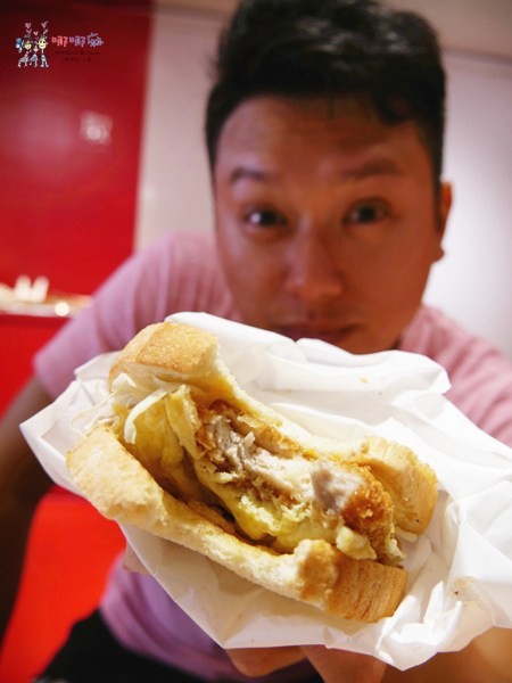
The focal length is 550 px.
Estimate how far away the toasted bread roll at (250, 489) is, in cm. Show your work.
Opposite edges: (109, 370), (428, 526)
Real span: about 15.3 cm
Apparent span = sqrt((428 - 109)^2 + (526 - 370)^2) = 355 px
Distance = focal length * real span / apparent span = 550 * 15.3 / 355 = 23.7 cm
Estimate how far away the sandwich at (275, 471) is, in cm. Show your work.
Opposite edges: (109, 374), (427, 528)
Real span: about 15.2 cm
Apparent span = sqrt((427 - 109)^2 + (528 - 374)^2) = 353 px
Distance = focal length * real span / apparent span = 550 * 15.2 / 353 = 23.7 cm
